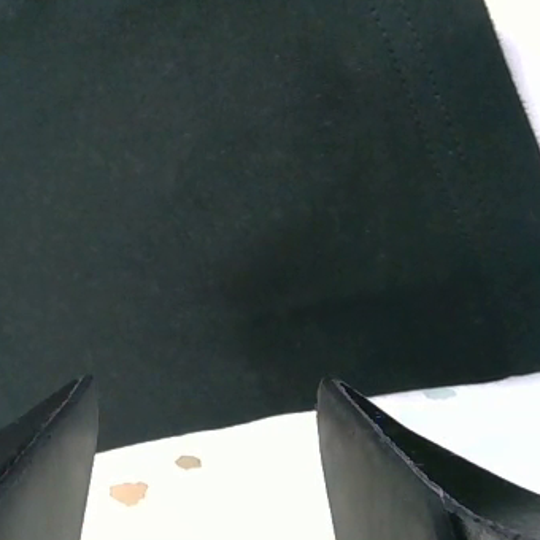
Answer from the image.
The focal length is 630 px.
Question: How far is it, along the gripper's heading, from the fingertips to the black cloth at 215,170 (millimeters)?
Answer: 52

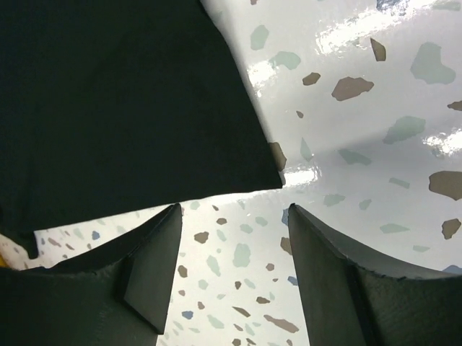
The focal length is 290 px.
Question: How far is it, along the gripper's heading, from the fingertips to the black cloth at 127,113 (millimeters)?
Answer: 114

